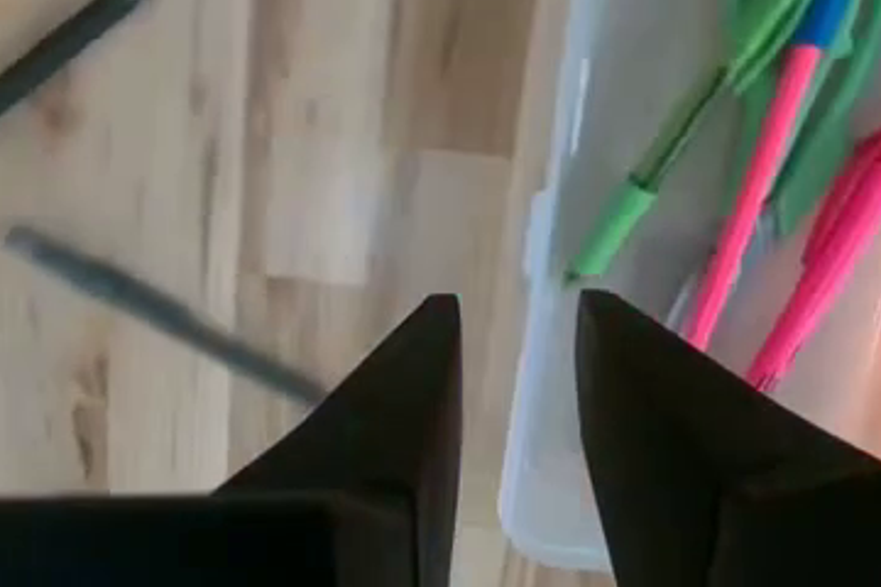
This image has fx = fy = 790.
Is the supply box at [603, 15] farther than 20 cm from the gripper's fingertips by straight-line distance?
nope
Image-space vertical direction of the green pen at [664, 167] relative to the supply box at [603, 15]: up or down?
down
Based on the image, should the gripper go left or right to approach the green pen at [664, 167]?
right
